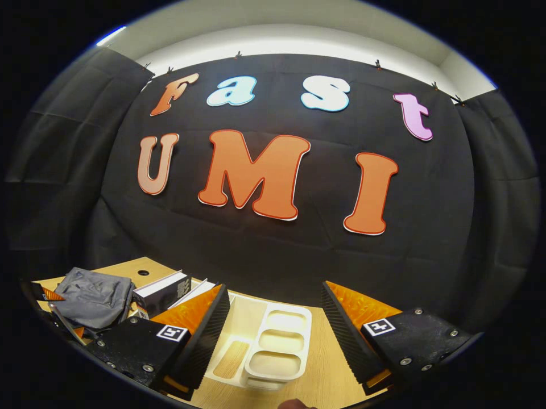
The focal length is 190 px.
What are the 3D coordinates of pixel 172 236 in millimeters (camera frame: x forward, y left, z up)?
(710, 442, -159)

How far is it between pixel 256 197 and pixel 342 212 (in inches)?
11.24

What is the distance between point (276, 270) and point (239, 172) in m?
0.409

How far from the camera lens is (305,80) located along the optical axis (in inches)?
22.12

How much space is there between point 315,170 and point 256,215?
0.842 ft

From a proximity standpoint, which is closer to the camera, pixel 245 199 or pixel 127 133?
pixel 245 199

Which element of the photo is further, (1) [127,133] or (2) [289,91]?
(1) [127,133]

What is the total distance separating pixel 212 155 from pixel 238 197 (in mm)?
209

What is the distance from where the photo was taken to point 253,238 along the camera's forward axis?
62.5cm

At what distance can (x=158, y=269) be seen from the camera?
0.696 meters

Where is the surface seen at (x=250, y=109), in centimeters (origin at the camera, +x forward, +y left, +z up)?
(60.3, 8.2, 40.9)

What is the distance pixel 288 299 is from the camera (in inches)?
24.65

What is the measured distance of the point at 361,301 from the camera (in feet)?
0.328

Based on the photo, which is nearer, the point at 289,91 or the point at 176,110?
the point at 289,91

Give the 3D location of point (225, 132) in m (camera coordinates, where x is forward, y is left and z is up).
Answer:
(0.617, 0.174, 0.304)

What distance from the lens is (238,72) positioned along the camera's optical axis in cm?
61.2

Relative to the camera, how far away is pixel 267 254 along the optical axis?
0.620 meters

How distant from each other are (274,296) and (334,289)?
0.609m

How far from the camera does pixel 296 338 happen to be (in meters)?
0.265

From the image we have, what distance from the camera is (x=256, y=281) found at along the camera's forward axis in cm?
64.4

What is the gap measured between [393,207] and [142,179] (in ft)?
3.535
